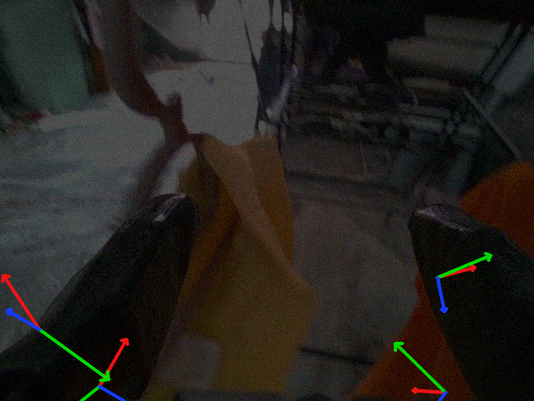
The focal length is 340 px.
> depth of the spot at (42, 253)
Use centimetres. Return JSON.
{"result_cm": 106.5}
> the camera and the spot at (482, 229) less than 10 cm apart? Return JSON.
{"result": true}
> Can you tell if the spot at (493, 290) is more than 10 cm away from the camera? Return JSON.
{"result": false}
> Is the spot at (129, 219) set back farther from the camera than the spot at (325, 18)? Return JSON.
{"result": false}
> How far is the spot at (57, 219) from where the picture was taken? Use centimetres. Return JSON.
{"result_cm": 118.1}
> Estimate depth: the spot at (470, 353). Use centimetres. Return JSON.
{"result_cm": 7.6}
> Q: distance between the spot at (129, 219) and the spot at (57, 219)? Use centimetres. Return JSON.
{"result_cm": 130.3}
